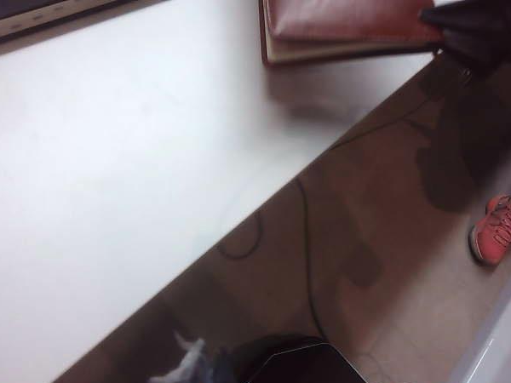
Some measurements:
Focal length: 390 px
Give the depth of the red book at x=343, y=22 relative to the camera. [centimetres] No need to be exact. 32 centimeters
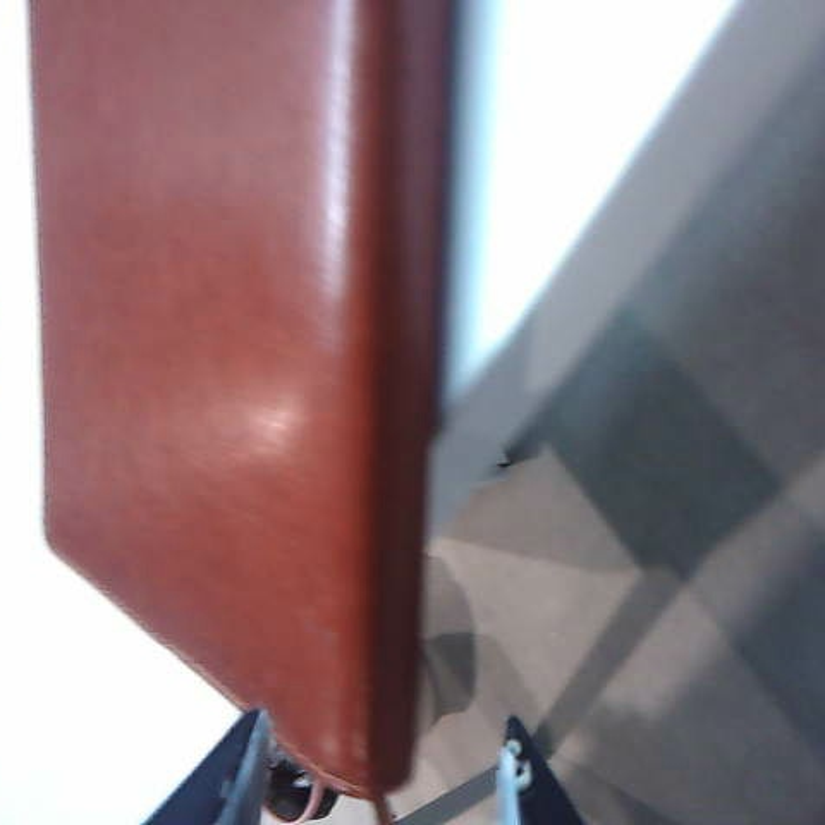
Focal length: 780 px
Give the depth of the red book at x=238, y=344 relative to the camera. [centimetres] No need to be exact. 14 centimeters
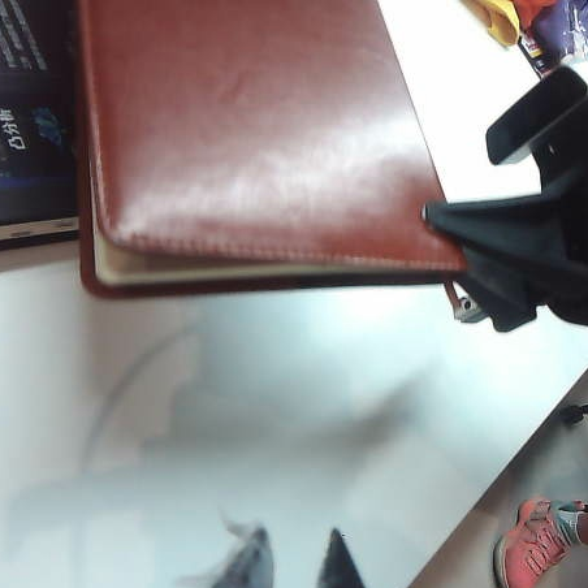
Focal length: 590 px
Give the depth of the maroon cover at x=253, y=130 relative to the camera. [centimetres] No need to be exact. 22 centimeters
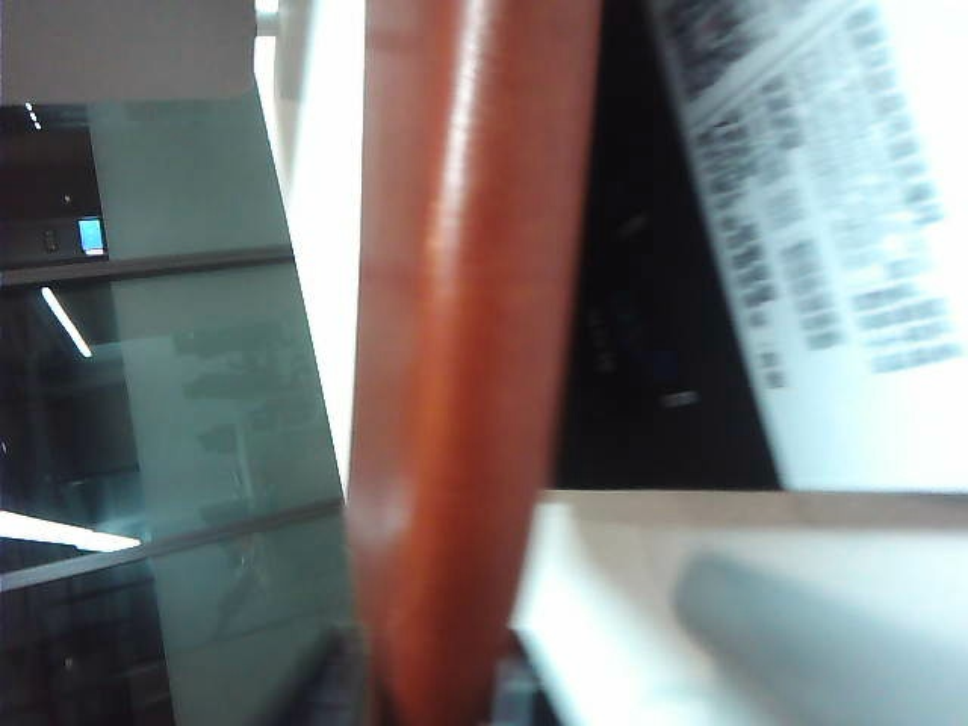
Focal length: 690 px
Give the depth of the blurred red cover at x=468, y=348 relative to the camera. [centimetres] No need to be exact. 10 centimeters
